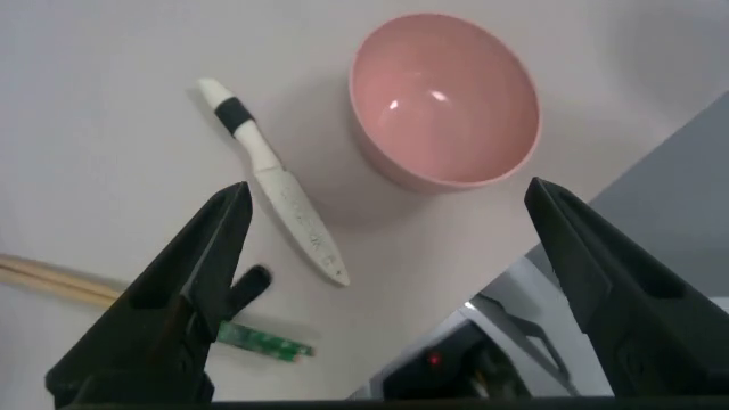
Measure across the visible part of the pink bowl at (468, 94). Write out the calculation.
Actual span: about 13.8 cm
Opposite edges: (359, 120), (531, 80)
Span in the image = sqrt((531 - 359)^2 + (120 - 80)^2) = 177 px
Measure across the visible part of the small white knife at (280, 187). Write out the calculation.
Actual span: about 20.0 cm
Opposite edges: (213, 80), (342, 285)
Span in the image = sqrt((342 - 213)^2 + (285 - 80)^2) = 242 px
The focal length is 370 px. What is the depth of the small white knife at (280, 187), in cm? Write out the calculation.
Depth = focal length * actual span / span in the image = 370 * 20.0 / 242 = 30.6 cm
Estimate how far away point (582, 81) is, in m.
0.423
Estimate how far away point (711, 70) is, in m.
0.488
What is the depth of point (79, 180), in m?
0.275
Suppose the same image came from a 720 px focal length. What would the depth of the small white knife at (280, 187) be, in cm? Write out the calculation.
Depth = focal length * actual span / span in the image = 720 * 20.0 / 242 = 59.5 cm
